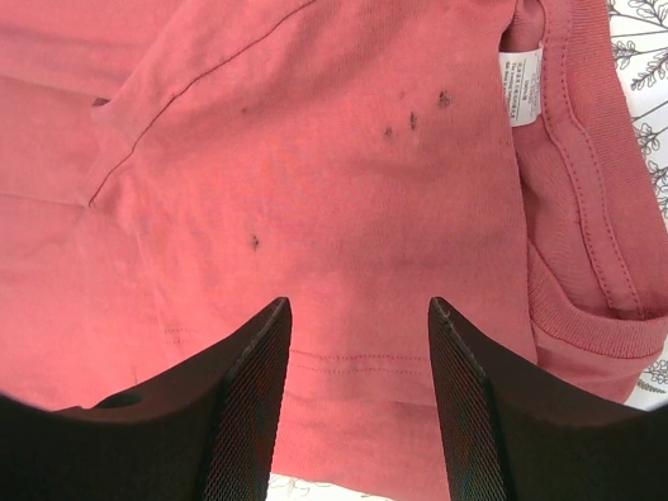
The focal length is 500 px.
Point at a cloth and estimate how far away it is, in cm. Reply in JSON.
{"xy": [219, 124], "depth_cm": 20.9}
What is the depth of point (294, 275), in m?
0.221
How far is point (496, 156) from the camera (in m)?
0.176
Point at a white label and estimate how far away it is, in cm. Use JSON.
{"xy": [521, 67], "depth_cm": 16.1}
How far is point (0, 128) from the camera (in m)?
0.284
